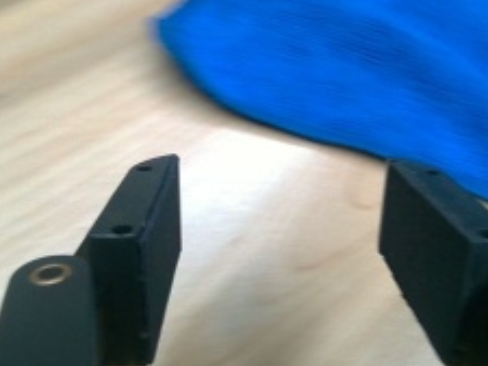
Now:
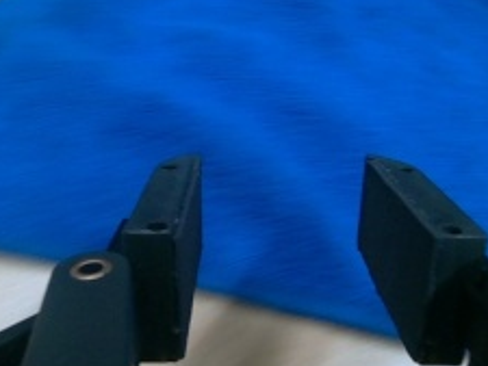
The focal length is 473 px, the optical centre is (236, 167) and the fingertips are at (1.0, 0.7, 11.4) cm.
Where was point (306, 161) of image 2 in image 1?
out of view
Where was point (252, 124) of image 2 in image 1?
[464, 59]
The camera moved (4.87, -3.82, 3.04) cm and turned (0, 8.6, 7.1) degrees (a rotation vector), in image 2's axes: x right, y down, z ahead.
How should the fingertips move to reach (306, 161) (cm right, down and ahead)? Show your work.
In image 1: out of view, so can't triangulate
Depth by eye ≈ 16.2 cm
Right of the camera = (x − centre x) × depth ÷ focal length = (306 − 236) × 16.2 ÷ 473 = 2.4 cm
Down from the camera = (y − centre y) × depth ÷ focal length = (161 − 167) × 16.2 ÷ 473 = -0.2 cm
Offset = (right, down, depth) − fingertips = (2.4, -0.2, 16.2) − (1.0, 0.7, 11.4) = (1.4, -0.9, 4.8) cm
If I closed now, would that point be between the fingertips? no
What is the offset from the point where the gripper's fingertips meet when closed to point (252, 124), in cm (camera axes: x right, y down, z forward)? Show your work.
In image 1: (464, 59)
Lens distortion: small
Corrected for the turn = (464, 59) rotated by (0, -8.6, -7.1) degrees = (368, 43)
Shift in x = 368 − 252 = 116 px
Pixels from centre = 368 − 236 = 132 px
Depth = (focal length × move right − pixels from centre × move ahead) ÷ shift = (473 × 4.87 − 132 × 3.04) ÷ 116 = (2303.51 − 401.28) ÷ 116 = 1902.23 ÷ 116 = 16.4 cm
Right of the camera = (x − centre x) × depth ÷ focal length = (252 − 236) × 16.4 ÷ 473 = 0.6 cm
Down from the camera = (y − centre y) × depth ÷ focal length = (124 − 167) × 16.4 ÷ 473 = -1.5 cm
Offset = (right, down, depth) − fingertips = (0.6, -1.5, 16.4) − (1.0, 0.7, 11.4) = (-0.4, -2.2, 5.0) cm
If I closed now, would that point be between the fingertips? no
